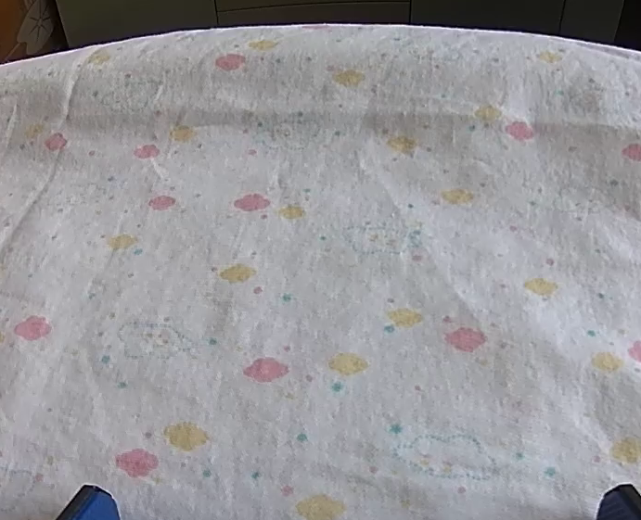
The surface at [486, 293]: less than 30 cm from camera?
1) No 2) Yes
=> 2
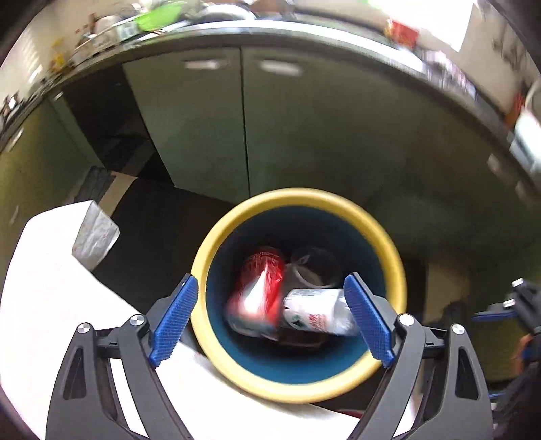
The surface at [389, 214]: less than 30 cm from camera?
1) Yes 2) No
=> 2
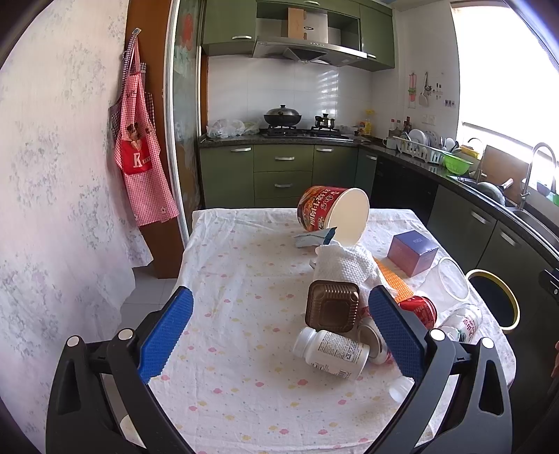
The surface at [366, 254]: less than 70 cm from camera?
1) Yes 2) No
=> 1
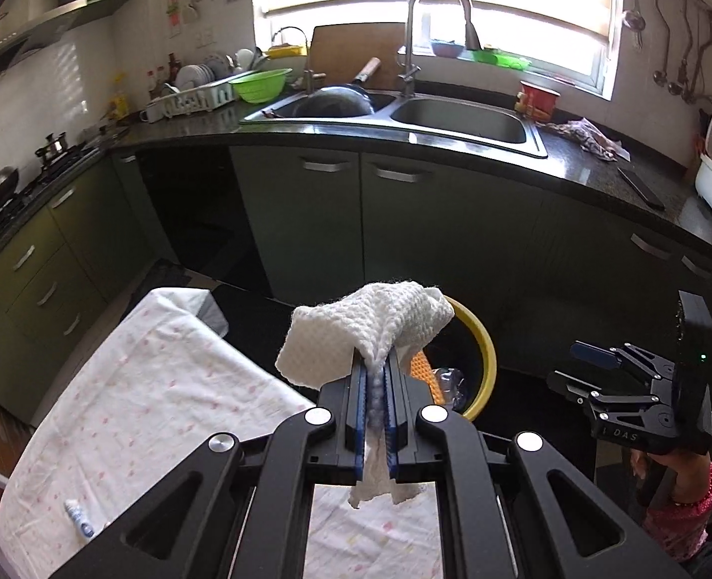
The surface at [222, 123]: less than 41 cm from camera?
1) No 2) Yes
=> 1
